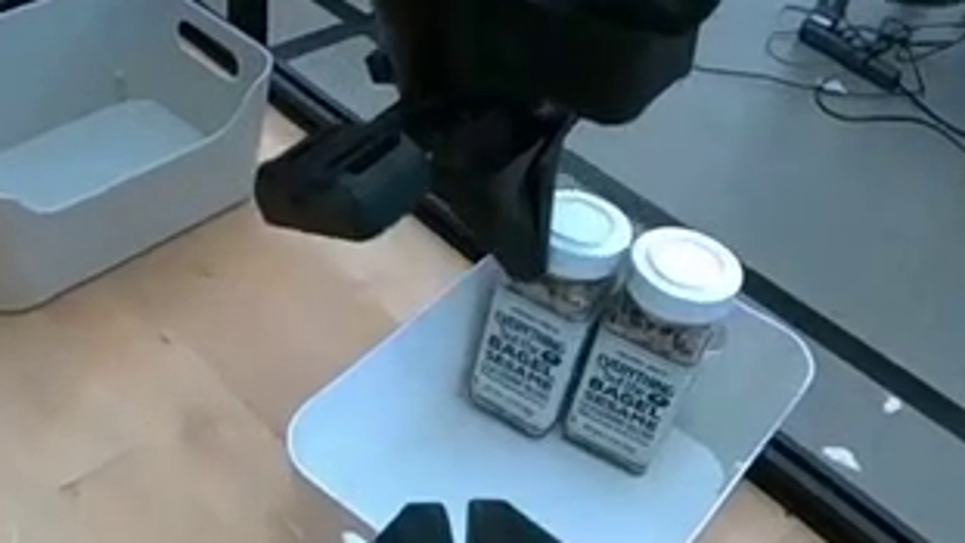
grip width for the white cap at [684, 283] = 1.7 inches
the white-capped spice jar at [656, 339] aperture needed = 1.7 inches
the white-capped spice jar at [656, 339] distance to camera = 16.0 inches
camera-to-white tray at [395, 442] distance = 18.1 inches
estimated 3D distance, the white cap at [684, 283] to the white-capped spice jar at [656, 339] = 1.1 inches
